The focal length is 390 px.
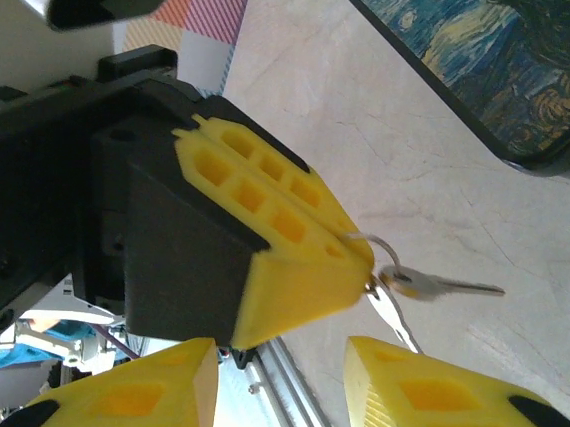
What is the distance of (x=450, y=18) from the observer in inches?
6.77

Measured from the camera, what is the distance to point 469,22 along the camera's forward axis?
16.3 centimetres

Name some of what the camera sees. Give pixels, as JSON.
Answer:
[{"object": "thin wire ring", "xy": [383, 245]}]

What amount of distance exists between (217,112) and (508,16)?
0.118m

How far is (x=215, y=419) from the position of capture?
0.553m

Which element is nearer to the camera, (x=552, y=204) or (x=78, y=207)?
(x=78, y=207)

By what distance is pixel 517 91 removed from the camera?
14.3 centimetres

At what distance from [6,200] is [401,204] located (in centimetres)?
26.4

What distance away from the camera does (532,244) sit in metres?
0.216

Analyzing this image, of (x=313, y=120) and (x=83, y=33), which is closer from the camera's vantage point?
(x=83, y=33)

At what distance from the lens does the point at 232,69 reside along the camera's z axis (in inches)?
24.93

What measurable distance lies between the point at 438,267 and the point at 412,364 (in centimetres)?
20.7

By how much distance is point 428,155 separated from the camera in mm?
281

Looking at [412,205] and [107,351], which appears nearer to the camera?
[412,205]

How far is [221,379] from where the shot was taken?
1.801 feet

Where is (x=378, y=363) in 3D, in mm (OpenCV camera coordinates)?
(18, 29, 75)

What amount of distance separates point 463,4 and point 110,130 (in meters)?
0.155

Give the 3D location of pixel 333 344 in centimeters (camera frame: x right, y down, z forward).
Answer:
(4.3, 11.6, 35.1)
